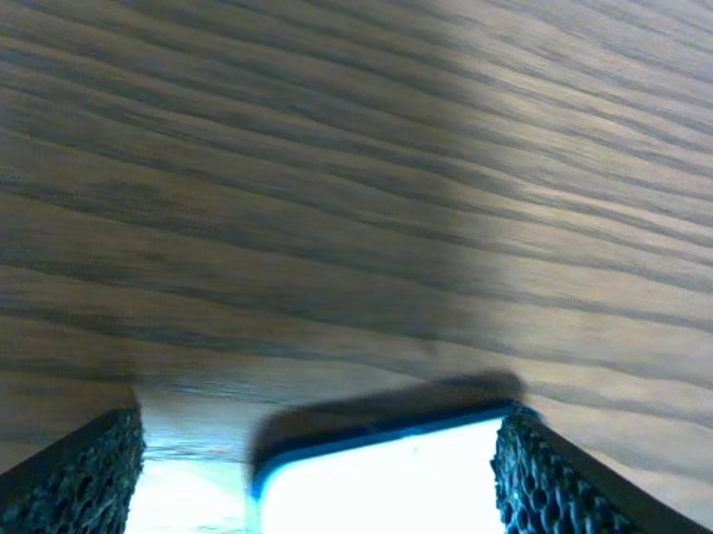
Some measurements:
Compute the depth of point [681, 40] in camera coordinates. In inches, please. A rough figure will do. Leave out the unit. 5
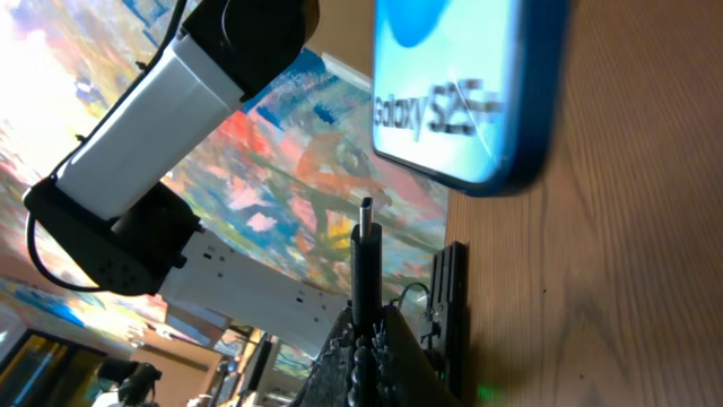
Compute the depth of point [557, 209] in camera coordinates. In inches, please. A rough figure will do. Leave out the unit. 17
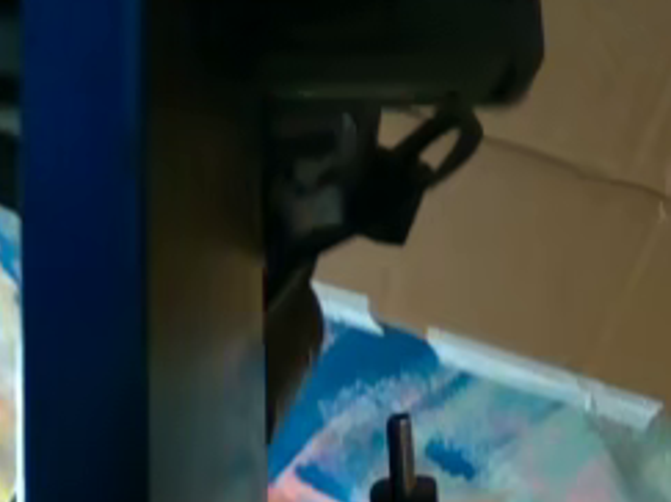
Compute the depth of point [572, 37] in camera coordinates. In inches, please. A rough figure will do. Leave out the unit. 27
